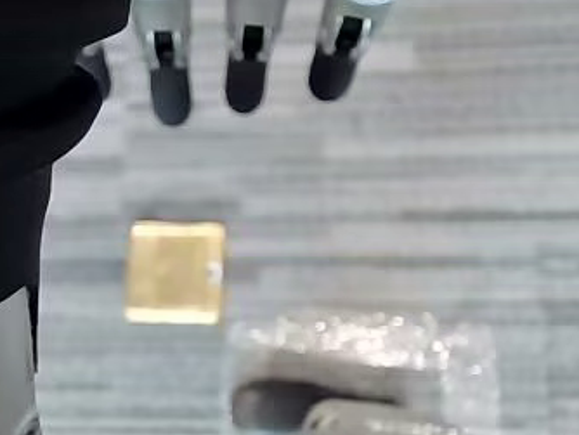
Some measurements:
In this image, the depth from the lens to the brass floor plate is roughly 0.616 m.
